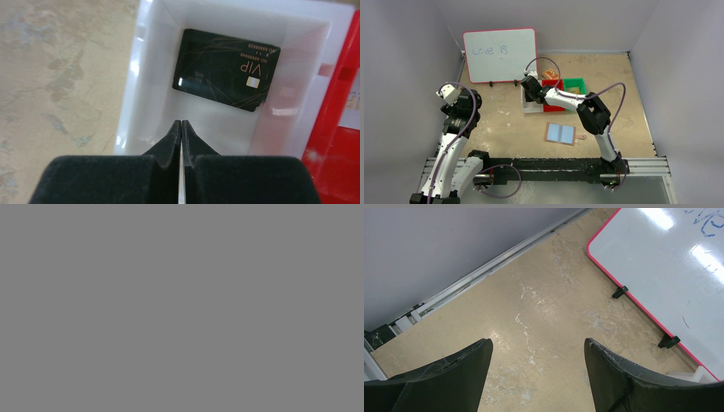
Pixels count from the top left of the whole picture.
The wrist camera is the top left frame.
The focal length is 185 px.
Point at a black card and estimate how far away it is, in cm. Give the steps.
Pixel: (226, 69)
Edge pixels: (177, 59), (271, 81)
Size in pixels = √((271 - 177)² + (81 - 59)²) = 97 px
True size ≈ 9.3 cm
Distance from the camera = focal length · true size / size in pixels = 185 · 9.3 / 97 = 17.7 cm
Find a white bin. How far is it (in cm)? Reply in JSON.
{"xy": [148, 77], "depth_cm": 13.6}
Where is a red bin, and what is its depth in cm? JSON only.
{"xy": [331, 127], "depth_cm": 10.5}
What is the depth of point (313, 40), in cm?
10.9
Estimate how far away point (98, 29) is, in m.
0.203
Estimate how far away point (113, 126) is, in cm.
21.6
